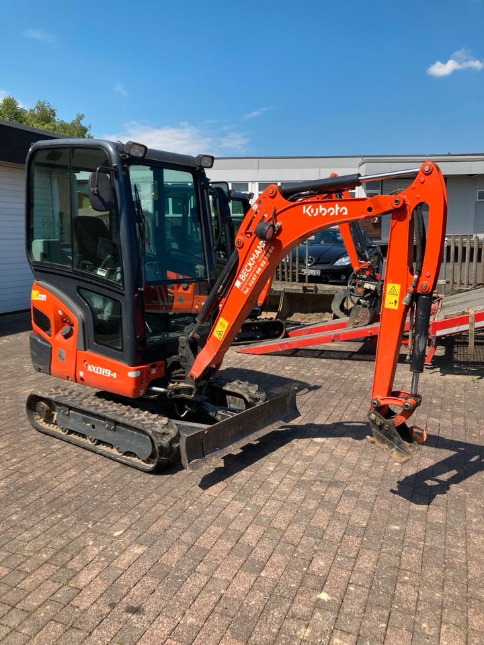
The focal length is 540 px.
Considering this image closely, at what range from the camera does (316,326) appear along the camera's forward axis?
9078 mm

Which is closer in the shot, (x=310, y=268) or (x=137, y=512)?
(x=137, y=512)

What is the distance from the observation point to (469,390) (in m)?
7.22

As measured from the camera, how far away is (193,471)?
4707 millimetres

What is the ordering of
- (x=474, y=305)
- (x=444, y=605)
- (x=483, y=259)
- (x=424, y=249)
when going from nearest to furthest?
(x=444, y=605) < (x=424, y=249) < (x=474, y=305) < (x=483, y=259)

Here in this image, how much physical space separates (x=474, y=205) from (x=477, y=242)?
17348mm

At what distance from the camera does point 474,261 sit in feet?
38.9

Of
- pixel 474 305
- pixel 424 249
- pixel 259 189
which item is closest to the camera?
pixel 424 249

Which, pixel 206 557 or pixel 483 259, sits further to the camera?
pixel 483 259

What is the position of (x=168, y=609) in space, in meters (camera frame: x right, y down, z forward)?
(-0.43, 1.68, 3.13)

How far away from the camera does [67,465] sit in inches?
198

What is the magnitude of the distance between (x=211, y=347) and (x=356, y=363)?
427 centimetres

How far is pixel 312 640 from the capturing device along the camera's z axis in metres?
2.90

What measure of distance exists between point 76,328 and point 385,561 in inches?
137

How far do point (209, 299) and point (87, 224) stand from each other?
4.44 feet

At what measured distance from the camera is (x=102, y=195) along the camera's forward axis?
455 cm

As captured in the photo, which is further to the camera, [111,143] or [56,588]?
[111,143]

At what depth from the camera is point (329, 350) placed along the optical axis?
32.0ft

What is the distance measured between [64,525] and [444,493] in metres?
3.05

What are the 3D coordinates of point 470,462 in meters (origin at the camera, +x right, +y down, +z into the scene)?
(2.14, 1.31, 5.01)

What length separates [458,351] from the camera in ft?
30.9

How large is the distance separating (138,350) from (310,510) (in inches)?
81.5

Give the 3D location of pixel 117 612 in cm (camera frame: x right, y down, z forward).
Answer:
(-72, 169, 312)
